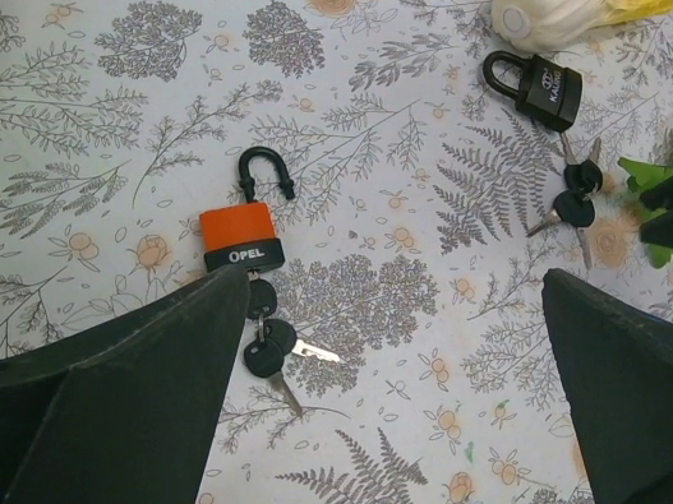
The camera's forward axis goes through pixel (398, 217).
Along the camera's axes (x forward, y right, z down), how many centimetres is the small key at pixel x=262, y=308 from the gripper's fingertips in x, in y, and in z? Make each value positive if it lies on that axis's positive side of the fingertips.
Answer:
(15.2, -8.1, 3.6)
